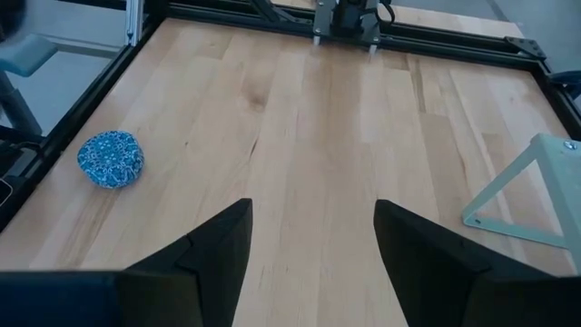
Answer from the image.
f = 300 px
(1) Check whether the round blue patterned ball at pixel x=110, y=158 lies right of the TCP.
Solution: No.
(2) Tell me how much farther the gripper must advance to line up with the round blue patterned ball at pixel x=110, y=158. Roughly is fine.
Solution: Roughly 0.20 m.
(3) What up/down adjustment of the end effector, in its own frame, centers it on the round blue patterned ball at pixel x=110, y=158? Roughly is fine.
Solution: 0.05 m down.
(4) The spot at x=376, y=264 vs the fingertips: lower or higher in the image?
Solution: Lower.
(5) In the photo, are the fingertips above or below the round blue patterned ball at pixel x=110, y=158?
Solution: Below.
